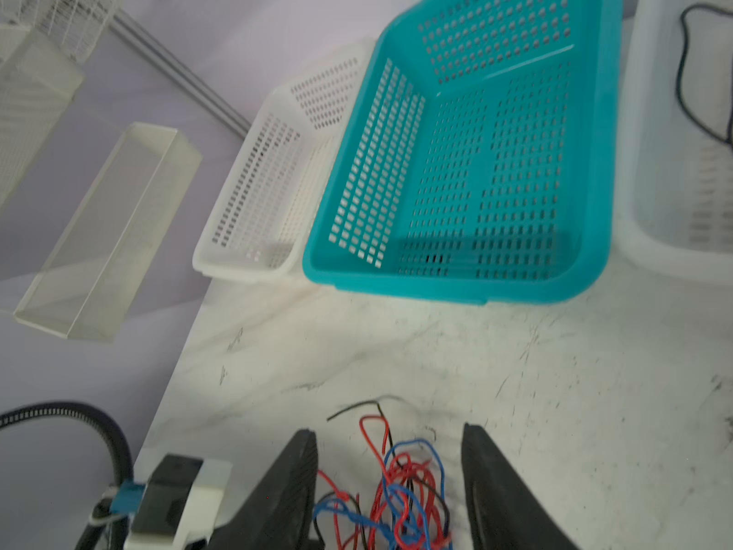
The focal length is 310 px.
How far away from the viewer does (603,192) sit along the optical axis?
0.167 m

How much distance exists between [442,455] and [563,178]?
0.881ft

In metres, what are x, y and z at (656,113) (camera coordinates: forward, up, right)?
(0.195, 0.103, 0.198)

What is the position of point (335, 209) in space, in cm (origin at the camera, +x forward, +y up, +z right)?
(34.4, 6.9, -3.3)

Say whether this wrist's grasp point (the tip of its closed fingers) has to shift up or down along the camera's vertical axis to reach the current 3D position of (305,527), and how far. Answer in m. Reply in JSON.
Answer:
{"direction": "down", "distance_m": 0.017}

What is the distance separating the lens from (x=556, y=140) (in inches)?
11.96

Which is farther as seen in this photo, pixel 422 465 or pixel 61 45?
pixel 61 45

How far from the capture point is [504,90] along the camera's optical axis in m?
0.369

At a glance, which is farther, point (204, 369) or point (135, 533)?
point (204, 369)

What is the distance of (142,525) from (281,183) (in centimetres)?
49.2

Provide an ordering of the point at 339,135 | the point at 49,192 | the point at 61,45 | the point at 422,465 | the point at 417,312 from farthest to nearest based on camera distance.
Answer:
1. the point at 49,192
2. the point at 61,45
3. the point at 339,135
4. the point at 417,312
5. the point at 422,465

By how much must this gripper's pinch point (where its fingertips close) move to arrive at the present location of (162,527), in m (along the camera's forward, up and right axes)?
(0.100, -0.092, -0.125)

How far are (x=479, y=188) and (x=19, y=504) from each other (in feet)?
2.681

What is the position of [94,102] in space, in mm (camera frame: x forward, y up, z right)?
(560, 280, -469)

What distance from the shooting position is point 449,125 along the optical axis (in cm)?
40.8

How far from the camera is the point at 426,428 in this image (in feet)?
0.961

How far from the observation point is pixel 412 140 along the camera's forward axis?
420 millimetres

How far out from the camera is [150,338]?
642 mm

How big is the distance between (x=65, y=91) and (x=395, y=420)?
0.580 metres

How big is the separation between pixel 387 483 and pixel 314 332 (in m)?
0.206

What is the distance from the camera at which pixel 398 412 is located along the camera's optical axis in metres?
0.315

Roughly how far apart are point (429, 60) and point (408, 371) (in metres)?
0.381

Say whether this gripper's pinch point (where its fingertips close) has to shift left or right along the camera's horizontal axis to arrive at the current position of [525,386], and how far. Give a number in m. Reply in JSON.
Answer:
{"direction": "right", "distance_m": 0.129}

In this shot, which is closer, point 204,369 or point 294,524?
point 294,524

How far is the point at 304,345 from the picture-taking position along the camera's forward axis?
43.3 cm

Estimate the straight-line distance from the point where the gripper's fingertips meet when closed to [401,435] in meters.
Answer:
0.234

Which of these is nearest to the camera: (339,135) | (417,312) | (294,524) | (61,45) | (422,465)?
(294,524)
